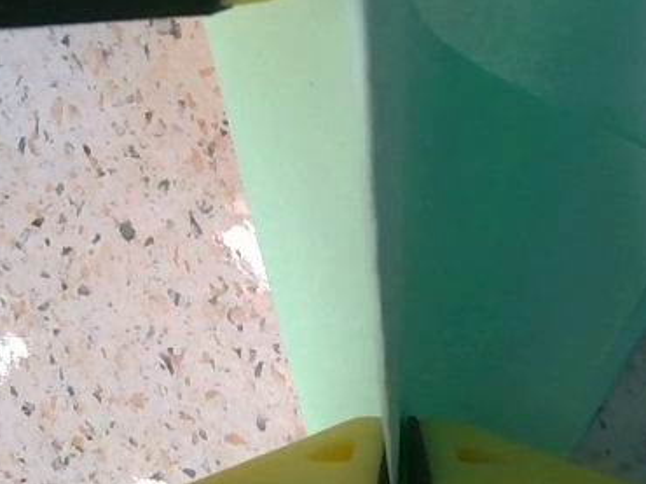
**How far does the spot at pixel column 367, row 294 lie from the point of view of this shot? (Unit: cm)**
10.3 centimetres

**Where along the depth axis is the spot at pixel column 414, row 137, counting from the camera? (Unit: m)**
0.093 metres

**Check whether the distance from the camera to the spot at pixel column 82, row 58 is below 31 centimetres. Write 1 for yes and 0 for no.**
1

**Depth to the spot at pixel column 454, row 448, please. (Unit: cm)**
8.0 centimetres

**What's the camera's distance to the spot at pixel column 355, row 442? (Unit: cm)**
8.2 centimetres

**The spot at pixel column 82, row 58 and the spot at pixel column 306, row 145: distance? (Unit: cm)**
5.1 centimetres

